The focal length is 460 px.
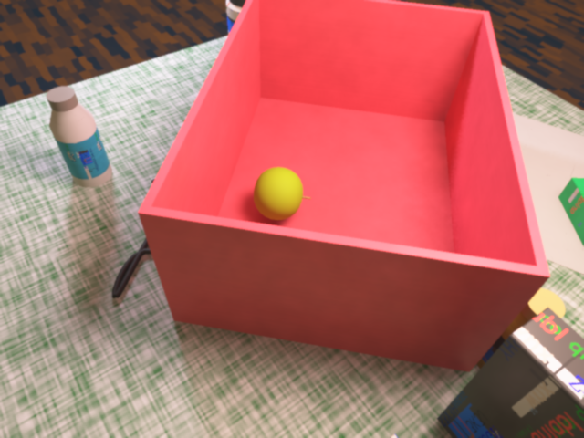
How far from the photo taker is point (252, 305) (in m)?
0.424

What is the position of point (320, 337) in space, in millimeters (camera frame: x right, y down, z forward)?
(28, 115, 449)

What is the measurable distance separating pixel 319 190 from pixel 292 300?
0.225 metres

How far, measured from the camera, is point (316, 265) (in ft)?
1.178

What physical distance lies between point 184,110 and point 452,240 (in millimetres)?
428

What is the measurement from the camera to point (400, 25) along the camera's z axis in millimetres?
602

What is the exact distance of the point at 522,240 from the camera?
359mm

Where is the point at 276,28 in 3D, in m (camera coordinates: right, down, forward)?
(-0.021, -0.261, 0.634)

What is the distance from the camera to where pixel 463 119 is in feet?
1.951

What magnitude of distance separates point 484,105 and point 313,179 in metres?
0.222

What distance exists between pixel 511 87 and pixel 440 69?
0.698ft

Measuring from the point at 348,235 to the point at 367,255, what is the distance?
8.44 inches

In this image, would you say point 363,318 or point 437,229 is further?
point 437,229

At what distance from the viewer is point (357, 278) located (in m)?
0.364

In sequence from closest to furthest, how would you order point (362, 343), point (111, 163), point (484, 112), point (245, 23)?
point (362, 343), point (484, 112), point (245, 23), point (111, 163)

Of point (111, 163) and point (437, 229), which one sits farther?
point (111, 163)

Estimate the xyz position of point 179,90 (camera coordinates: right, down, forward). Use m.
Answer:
(-0.179, -0.203, 0.734)

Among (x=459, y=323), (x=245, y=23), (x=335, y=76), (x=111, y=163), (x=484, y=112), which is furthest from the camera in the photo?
(x=335, y=76)

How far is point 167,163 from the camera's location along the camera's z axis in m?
0.381

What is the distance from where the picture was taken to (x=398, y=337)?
1.389 feet

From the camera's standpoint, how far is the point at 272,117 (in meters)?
0.694

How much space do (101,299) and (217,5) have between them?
2.508m

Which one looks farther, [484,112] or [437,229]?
[437,229]
